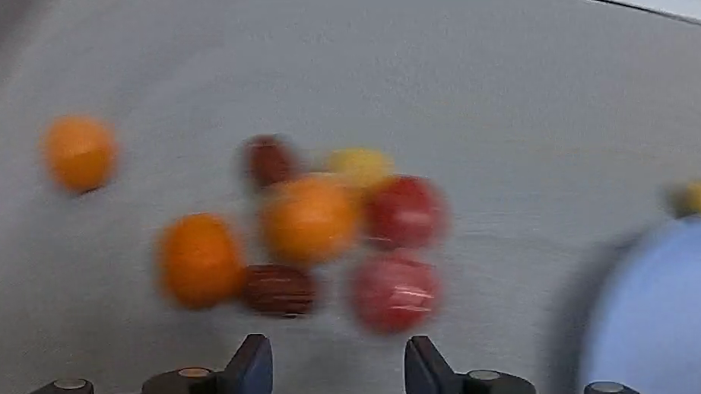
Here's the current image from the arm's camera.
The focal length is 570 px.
Is the 50 millimeters finger gap too small to fit the brown date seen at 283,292? Answer: no
To get to the brown date, what vertical direction in the photo does the small round yellow fruit seen at 364,168 need to move in? Answer: down
Given a 51 millimeters finger opening, is the red fruit seen at 394,292 too wide? Answer: no
If the robot picked up the red fruit seen at 394,292, would it need to carry it left or right to reach the brown date? Answer: left
On the screen, which way vertically is the small round yellow fruit seen at 364,168 from the red fruit seen at 394,292? Up or down? Answer: up
